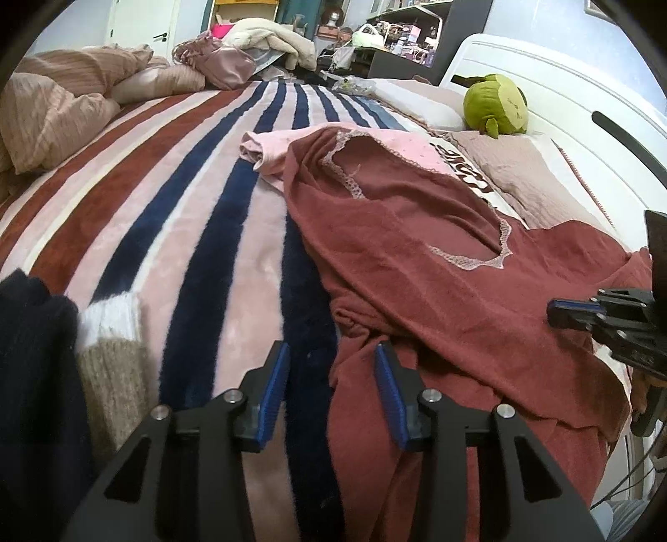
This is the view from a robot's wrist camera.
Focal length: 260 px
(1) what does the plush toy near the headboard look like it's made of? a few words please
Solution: soft, fuzzy fabric
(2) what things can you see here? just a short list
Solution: bed, clothes, pillows, plush toy, grippers, shelf, door
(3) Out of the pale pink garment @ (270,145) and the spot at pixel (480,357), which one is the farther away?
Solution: pale pink garment @ (270,145)
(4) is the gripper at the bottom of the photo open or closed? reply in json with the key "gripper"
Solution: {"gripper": "open"}
